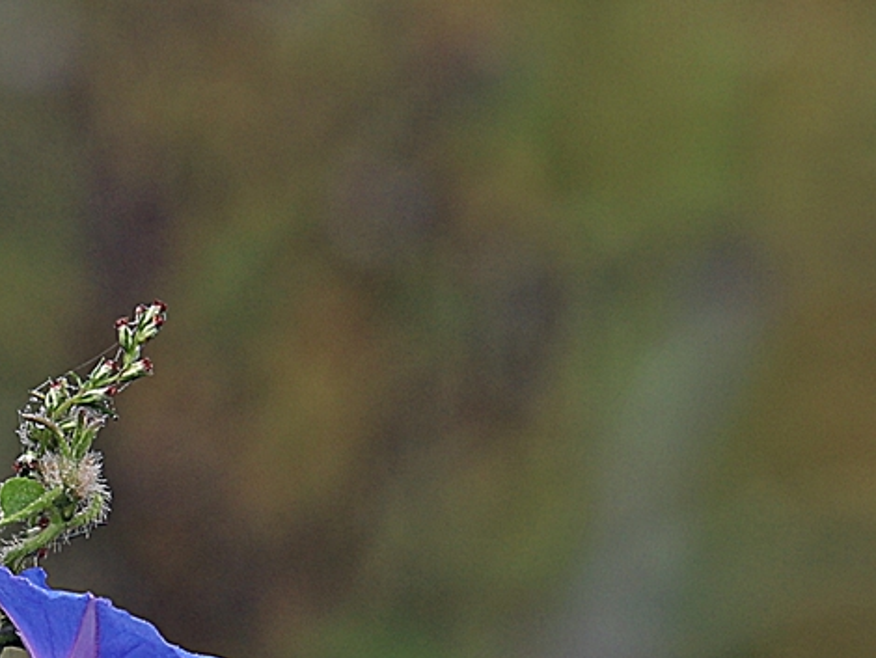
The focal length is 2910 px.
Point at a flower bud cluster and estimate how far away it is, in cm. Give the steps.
Position in the image: (73, 442)
Edges: (17, 565), (144, 304)
Size in the image = sqrt((144 - 17)^2 + (565 - 304)^2) = 290 px
Actual size ≈ 4.1 cm
Depth = focal length * actual size / size in the image = 2910 * 4.1 / 290 = 41.1 cm
